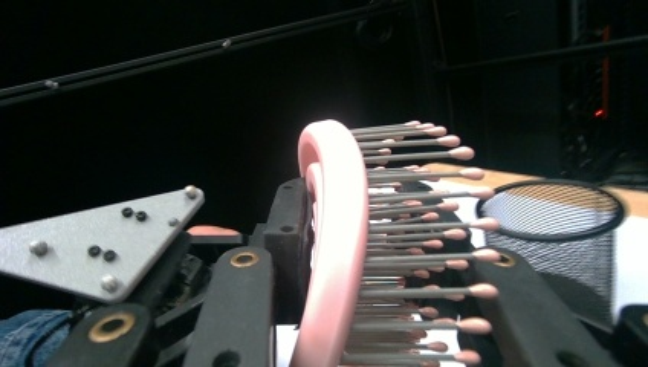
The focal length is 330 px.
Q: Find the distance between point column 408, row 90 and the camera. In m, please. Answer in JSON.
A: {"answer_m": 1.478}
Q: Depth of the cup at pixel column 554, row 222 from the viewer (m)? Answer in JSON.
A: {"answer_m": 0.253}
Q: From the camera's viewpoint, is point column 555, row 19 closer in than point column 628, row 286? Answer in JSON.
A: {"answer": false}
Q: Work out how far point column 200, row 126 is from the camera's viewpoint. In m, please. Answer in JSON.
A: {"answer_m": 1.108}
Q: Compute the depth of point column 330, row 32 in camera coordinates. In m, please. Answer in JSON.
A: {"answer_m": 1.274}
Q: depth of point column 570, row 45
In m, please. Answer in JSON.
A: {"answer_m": 1.460}
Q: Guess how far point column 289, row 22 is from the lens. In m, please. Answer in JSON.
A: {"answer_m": 1.168}
